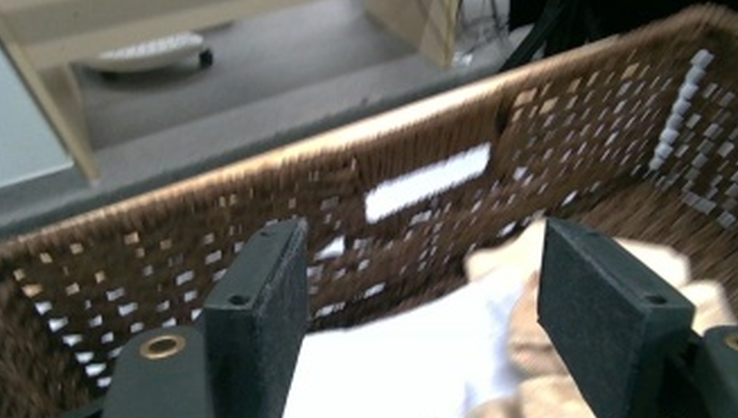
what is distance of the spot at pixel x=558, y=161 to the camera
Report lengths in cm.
29.1
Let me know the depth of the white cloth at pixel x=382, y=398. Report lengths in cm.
22.2
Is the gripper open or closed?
It is open.
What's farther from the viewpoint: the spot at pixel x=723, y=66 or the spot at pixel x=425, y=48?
spot at pixel x=425, y=48
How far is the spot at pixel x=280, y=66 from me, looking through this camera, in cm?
180.2
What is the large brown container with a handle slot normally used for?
It is normally used for holding or carrying things such as laundry.
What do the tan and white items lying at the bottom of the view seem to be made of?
Fabric
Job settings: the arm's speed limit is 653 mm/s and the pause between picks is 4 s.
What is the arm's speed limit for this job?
653 mm/s
